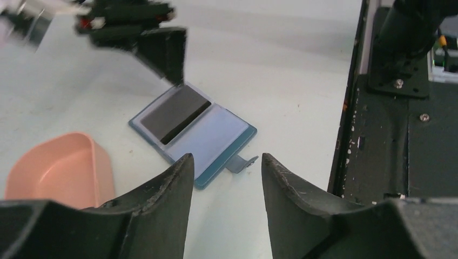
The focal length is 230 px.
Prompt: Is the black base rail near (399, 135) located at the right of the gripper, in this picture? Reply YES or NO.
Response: YES

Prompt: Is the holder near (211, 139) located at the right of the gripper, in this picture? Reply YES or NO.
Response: NO

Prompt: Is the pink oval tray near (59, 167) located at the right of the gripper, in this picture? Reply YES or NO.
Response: NO

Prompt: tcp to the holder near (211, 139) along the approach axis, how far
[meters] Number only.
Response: 0.102

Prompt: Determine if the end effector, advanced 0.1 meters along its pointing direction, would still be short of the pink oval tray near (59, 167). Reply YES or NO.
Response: NO

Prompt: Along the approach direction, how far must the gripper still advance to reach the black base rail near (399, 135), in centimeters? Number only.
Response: 8.6

